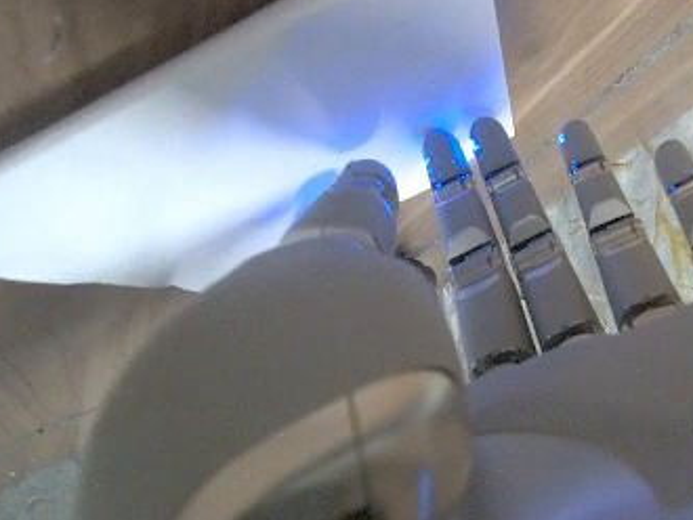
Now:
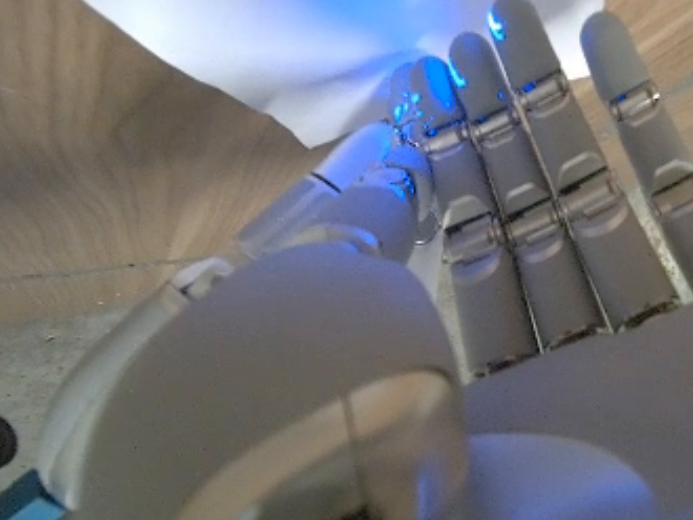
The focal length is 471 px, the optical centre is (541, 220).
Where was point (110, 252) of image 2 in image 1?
[9, 429]
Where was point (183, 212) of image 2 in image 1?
[88, 367]
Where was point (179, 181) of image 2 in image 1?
[73, 343]
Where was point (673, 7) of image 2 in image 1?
[571, 46]
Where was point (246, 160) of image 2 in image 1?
[149, 301]
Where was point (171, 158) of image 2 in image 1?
[55, 328]
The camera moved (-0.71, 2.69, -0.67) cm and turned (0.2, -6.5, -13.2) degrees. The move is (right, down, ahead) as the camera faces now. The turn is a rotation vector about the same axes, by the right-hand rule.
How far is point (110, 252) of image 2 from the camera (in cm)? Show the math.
Same point in image 1: (9, 429)
Lens distortion: small, but non-square pixels can throw off triangulation
Depth ≈ 37.3 cm
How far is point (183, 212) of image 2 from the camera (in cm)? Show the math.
Same point in image 1: (88, 367)
Lens distortion: small, but non-square pixels can throw off triangulation
Depth ≈ 32.7 cm
